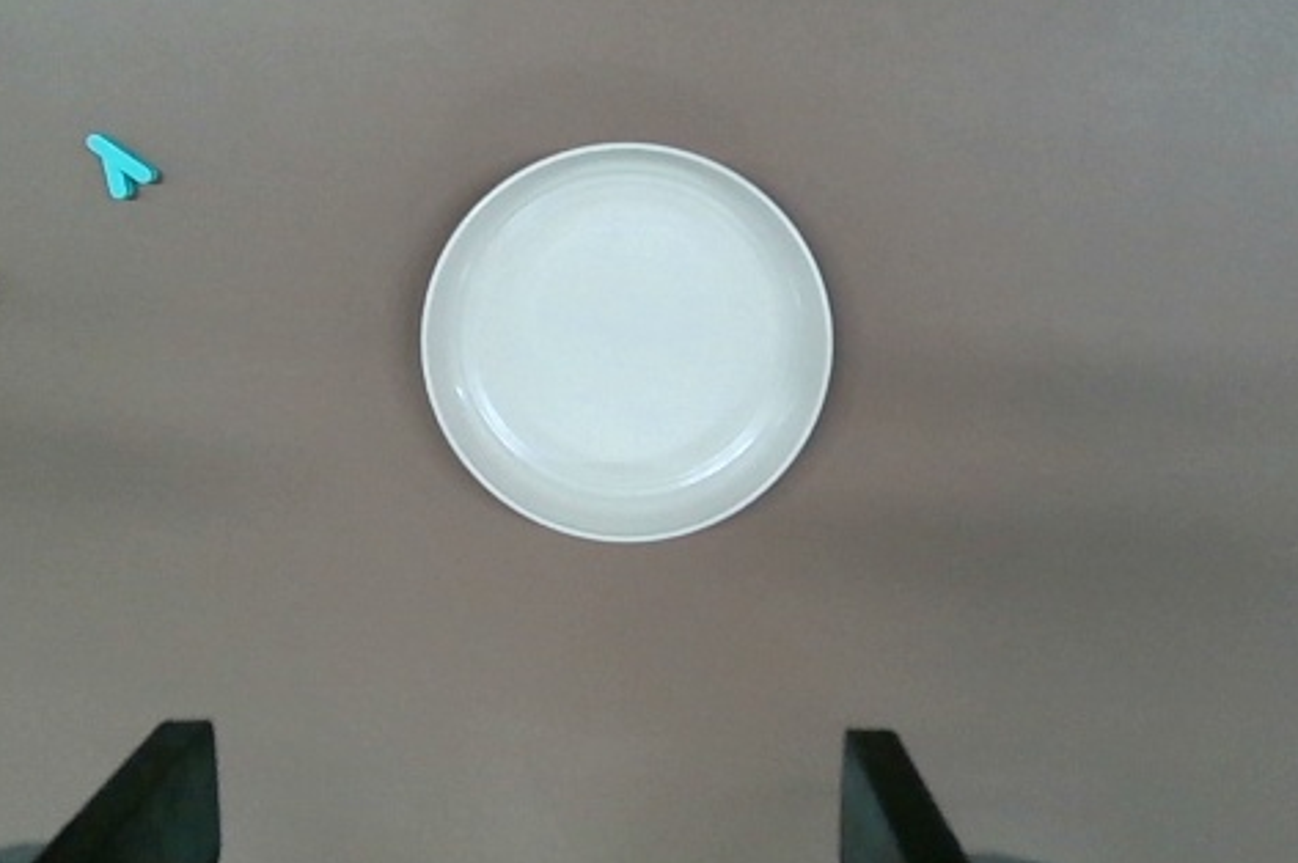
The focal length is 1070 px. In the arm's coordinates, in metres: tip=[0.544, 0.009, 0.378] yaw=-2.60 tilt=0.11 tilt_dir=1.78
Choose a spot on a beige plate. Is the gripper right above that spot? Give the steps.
Beige plate: at (625, 342)
Going straight down, the gripper lands at: (606, 318)
Error right in the image ~ 0.009 m
Error up in the image ~ -0.012 m
Image right, in the arm's axes = (cos(yaw), sin(yaw)) = (cos(-2.60), sin(-2.60)) = (-0.857, -0.516)
Image up, in the arm's axes = (-sin(yaw), cos(yaw)) = (0.516, -0.857)
Move = error right * image right + error up * image up = 0.009 * (-0.857, -0.516) + (-0.012) * (0.516, -0.857) = (-0.014, 0.006) m
Target = tip + move = (0.544, 0.009) + (-0.014, 0.006) = (0.530, 0.015) m
Distance to move = sqrt((-0.014)**2 + 0.006**2) = 0.015 m
Lined up (within 0.02 m)? 0.015 < 0.02, so yes
